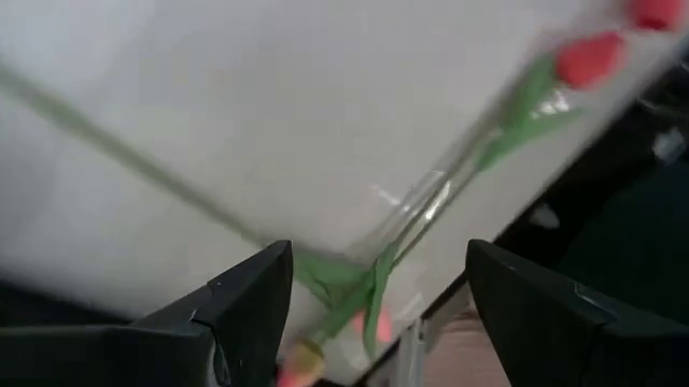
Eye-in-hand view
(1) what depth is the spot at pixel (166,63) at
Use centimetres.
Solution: 17.8 centimetres
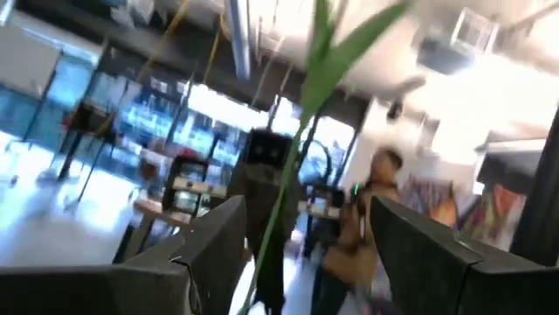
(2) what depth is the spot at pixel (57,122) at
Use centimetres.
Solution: 418.0 centimetres
